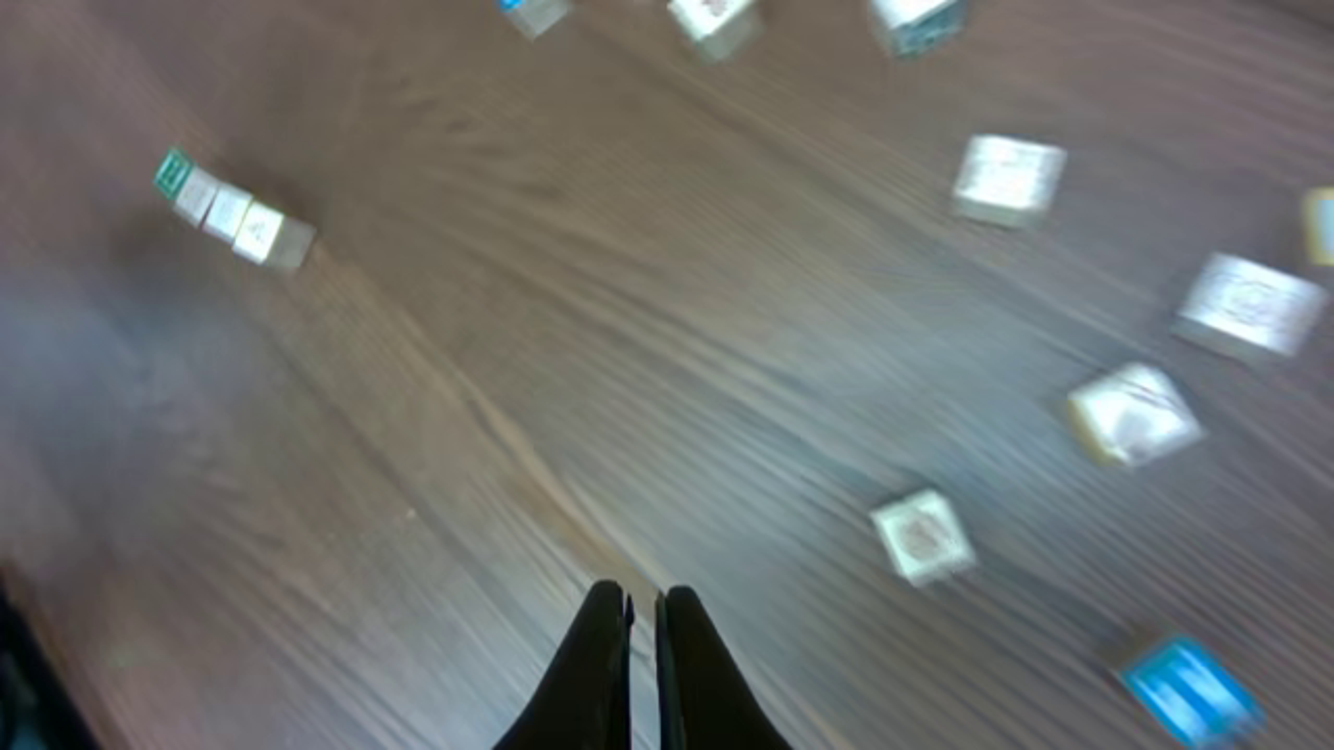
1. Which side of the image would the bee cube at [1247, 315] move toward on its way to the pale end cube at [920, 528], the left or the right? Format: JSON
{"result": "left"}
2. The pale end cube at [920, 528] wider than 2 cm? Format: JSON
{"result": true}
